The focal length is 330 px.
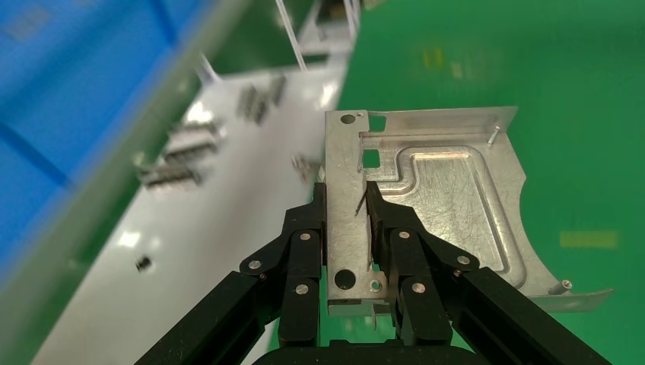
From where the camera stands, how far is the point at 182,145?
0.846 meters

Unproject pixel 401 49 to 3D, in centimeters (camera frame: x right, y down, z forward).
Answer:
(14.9, -26.1, 62.4)

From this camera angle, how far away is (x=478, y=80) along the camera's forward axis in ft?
1.725

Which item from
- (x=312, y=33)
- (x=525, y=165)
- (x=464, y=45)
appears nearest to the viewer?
(x=525, y=165)

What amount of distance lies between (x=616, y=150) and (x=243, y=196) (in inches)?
24.28

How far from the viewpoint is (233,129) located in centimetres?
84.5

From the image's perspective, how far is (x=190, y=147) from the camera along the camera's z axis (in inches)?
32.92

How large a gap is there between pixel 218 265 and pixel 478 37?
0.633 m

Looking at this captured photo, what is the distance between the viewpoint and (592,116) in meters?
0.432

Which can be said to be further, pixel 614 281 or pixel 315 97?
pixel 315 97

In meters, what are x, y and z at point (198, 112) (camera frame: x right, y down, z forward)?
(-0.351, -0.210, 0.930)

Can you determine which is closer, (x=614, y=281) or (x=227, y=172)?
(x=614, y=281)

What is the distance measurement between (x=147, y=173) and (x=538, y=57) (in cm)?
83.9

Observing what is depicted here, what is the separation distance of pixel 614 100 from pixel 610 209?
0.171 m

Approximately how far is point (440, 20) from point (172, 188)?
0.686 metres

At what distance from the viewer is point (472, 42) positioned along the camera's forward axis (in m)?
0.579

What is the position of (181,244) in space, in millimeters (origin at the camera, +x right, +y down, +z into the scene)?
(-294, 120, 682)

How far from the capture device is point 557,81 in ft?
1.577

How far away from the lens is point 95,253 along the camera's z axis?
731 mm

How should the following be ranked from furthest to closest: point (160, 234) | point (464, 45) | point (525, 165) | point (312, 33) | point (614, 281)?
point (312, 33)
point (160, 234)
point (464, 45)
point (525, 165)
point (614, 281)

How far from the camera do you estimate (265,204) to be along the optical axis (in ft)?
2.242

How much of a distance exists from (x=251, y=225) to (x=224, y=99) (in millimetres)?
440

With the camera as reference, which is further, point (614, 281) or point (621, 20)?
point (621, 20)
